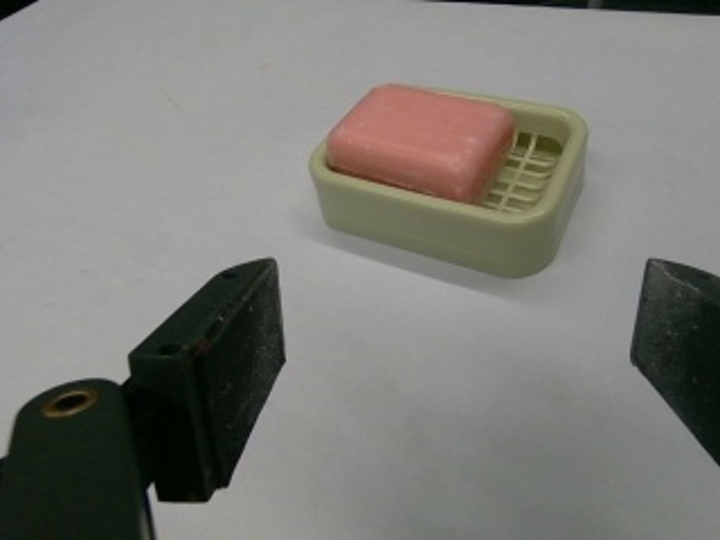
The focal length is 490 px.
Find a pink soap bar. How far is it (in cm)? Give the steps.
Position in the image: (424, 140)
Endpoints: (344, 120), (503, 160)
Size in the image = sqrt((503 - 344)**2 + (160 - 120)**2) = 164 px
True size ~ 7.7 cm
Distance = focal length * true size / size in the image = 490 * 7.7 / 164 = 23.0 cm
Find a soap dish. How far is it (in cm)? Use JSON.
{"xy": [496, 237], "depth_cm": 20.2}
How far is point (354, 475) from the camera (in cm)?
17.3
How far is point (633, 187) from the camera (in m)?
0.242
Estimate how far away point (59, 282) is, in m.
0.254
